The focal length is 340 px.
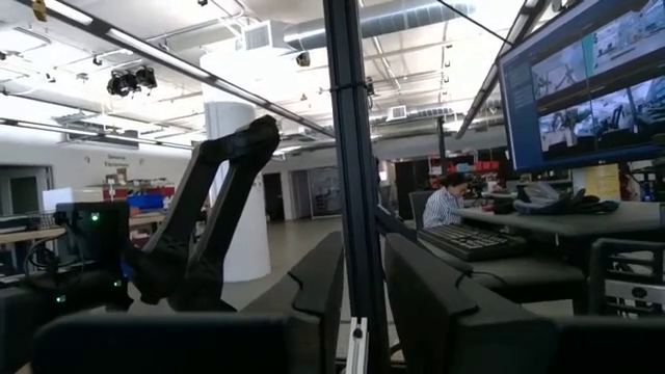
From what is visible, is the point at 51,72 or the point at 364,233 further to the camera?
the point at 51,72

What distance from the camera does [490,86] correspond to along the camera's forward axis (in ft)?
15.37

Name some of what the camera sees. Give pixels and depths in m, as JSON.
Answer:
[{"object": "thin upright black pole", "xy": [349, 156], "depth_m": 0.394}]

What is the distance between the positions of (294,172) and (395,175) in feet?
5.12

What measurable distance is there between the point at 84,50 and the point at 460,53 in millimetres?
4779

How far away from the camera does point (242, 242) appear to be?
13.269ft

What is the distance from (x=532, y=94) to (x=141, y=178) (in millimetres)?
5682

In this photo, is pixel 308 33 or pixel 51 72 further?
pixel 51 72

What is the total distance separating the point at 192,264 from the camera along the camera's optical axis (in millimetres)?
463

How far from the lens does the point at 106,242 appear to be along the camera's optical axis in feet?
1.29

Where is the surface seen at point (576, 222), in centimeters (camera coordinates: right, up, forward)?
(51.5, -7.3, 70.8)

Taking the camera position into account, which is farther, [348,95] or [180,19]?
[180,19]

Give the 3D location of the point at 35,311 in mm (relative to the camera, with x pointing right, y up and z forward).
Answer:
(-276, -114, 313)

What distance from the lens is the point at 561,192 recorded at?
87.5 cm

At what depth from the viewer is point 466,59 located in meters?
4.96

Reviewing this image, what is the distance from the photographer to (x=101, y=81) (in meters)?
4.52

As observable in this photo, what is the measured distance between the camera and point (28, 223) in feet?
8.59

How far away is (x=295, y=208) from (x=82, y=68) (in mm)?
3321
